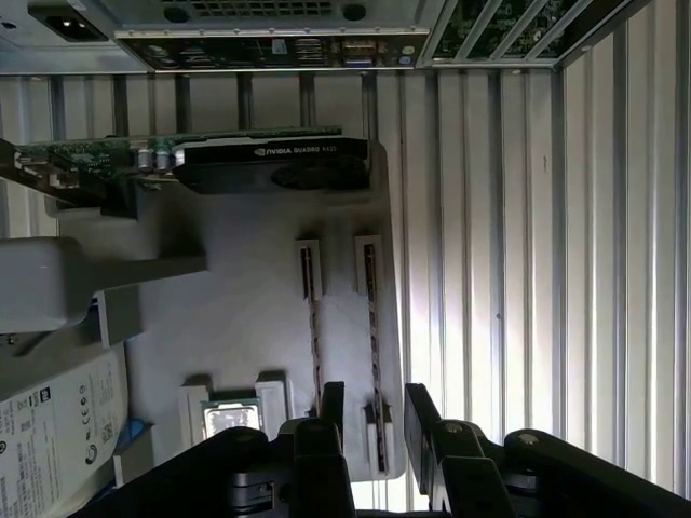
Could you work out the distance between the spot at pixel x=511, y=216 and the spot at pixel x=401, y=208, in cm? I'd say 7.1 cm.
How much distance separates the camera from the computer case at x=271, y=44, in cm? That's 22.1 cm.
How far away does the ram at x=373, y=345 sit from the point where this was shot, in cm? Approximately 26.7 cm.
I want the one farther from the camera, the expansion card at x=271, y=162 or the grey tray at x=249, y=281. The grey tray sits farther back.
